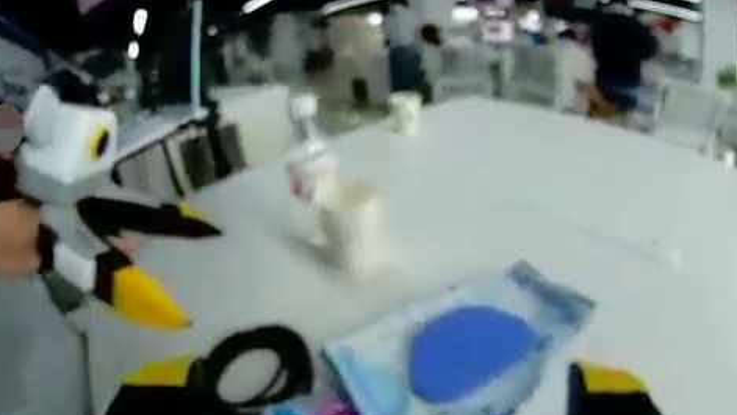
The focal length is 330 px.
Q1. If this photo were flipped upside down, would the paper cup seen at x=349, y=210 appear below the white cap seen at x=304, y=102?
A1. no

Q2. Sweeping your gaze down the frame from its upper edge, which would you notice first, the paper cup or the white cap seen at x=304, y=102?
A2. the white cap

